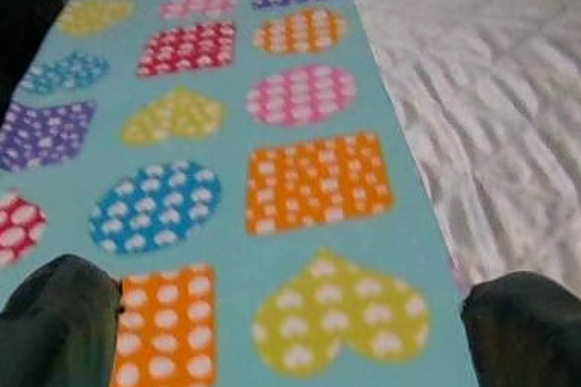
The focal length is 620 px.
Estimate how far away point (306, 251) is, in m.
0.533
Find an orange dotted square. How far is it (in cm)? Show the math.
Location: (324, 179)
Opposite edges: (249, 193), (386, 171)
Size in the image = √((386 − 249)² + (193 − 171)²) = 139 px
Real size ≈ 13.4 cm
Distance = focal length × real size ÷ size in the image = 620 × 13.4 ÷ 139 = 59.8 cm
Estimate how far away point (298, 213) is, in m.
0.574
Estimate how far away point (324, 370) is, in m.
0.436
